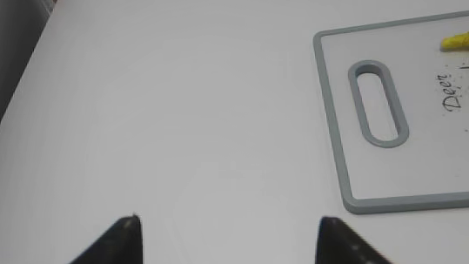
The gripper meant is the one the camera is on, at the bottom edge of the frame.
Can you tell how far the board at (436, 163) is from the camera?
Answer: 36.7 cm
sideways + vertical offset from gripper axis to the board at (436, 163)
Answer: Right by 18.0 cm; down by 7.8 cm
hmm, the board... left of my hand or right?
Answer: Right
